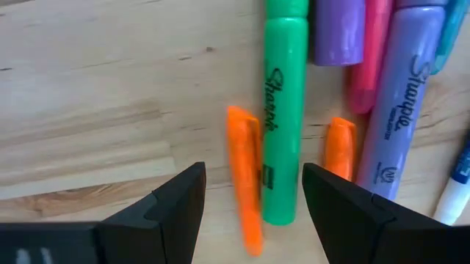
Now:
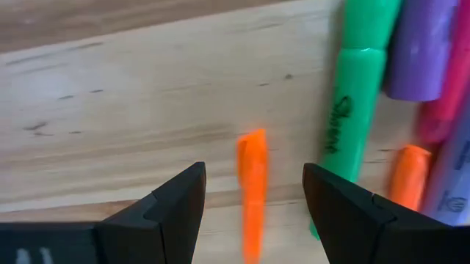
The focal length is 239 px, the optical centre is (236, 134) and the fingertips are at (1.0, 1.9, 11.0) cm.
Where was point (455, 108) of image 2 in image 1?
[376, 76]
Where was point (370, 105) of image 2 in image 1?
[300, 77]
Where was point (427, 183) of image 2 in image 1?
[359, 156]
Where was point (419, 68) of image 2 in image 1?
[339, 34]
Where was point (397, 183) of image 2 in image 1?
[329, 158]
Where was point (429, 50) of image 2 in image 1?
[347, 14]
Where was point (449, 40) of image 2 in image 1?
[362, 2]
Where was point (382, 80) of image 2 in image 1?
[308, 49]
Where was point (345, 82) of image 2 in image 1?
[273, 53]
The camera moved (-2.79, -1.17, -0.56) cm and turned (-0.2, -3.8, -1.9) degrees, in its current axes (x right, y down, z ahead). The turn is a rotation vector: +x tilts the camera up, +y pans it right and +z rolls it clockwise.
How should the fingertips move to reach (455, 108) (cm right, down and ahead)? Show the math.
Same point in image 1: (376, 76)
Lens distortion: small
With the camera's turn undone = (376, 76) rotated by (0.2, 3.8, 1.9) degrees = (400, 78)
Shift in x = 400 - 455 = -55 px
Pixels from centre = 400 - 236 = 164 px
Depth = (focal length * move right - pixels from centre * move ahead) / shift = (239 * (-2.79) - 164 * (-0.56)) / (-55) = (-666.81 - (-91.84)) / (-55) = -574.97 / (-55) = 10.5 cm
Right of the camera ~ 9.8 cm
Down from the camera ~ -1.1 cm
From the fingertips = (right, down, depth) - fingertips = (9.8, -1.1, 10.5) - (1.0, 1.9, 11.0) = (8.8, -3.0, -0.5) cm
Between the fingers? no
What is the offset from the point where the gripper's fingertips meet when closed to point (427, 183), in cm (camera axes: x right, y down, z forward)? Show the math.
Same point in image 1: (359, 156)
Lens distortion: small
With the camera's turn undone = (359, 156) rotated by (0.2, 3.8, 1.9) degrees = (379, 160)
Shift in x = 379 - 427 = -48 px
Pixels from centre = 379 - 236 = 143 px
Depth = (focal length * move right - pixels from centre * move ahead) / shift = (239 * (-2.79) - 143 * (-0.56)) / (-48) = (-666.81 - (-80.08)) / (-48) = -586.73 / (-48) = 12.2 cm
Right of the camera ~ 9.9 cm
Down from the camera ~ 2.6 cm
From the fingertips = (right, down, depth) - fingertips = (9.9, 2.6, 12.2) - (1.0, 1.9, 11.0) = (8.9, 0.7, 1.2) cm
Between the fingers? no
